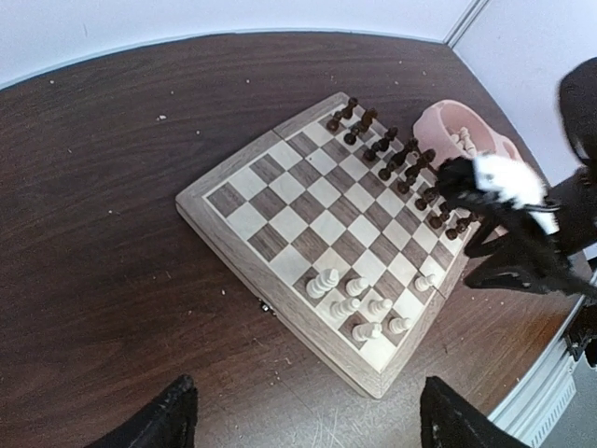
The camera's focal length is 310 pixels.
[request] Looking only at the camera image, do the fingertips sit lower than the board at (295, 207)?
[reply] Yes.
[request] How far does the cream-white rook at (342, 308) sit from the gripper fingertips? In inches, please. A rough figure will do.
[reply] 7 in.
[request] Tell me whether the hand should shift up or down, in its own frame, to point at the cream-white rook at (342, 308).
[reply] Down.
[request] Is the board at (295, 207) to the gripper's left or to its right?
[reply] Left.
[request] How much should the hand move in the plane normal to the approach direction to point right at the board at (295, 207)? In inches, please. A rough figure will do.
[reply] Left by 1 in; down by 1 in.
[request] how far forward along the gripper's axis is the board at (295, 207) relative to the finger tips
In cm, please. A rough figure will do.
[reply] 25 cm.
